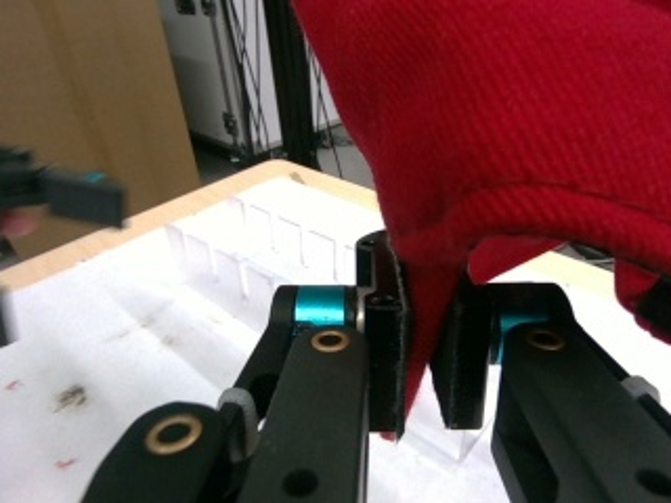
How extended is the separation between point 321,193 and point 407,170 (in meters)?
0.52

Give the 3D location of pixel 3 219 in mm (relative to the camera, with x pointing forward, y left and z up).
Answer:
(215, 151, 15)

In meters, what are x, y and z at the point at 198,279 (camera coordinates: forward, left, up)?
(0.405, 0.119, -0.025)

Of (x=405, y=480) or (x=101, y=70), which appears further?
(x=101, y=70)

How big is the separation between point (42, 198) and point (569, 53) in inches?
9.47

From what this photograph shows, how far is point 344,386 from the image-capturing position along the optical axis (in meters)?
0.06

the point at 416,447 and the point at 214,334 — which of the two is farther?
the point at 214,334

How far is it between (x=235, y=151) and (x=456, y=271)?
227.2 centimetres

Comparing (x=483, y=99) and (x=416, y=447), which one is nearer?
(x=483, y=99)

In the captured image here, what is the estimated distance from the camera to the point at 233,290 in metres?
0.37

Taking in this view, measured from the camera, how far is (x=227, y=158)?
234.0 centimetres

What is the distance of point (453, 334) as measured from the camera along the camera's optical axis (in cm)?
8.3

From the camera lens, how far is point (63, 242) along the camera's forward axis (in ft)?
5.62

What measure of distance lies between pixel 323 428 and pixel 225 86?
228.6cm

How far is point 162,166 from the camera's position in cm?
194.3

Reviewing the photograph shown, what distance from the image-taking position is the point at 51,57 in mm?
1534

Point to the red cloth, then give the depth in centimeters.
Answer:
(586, 124), 5.0 centimeters

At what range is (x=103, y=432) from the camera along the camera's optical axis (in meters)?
0.30
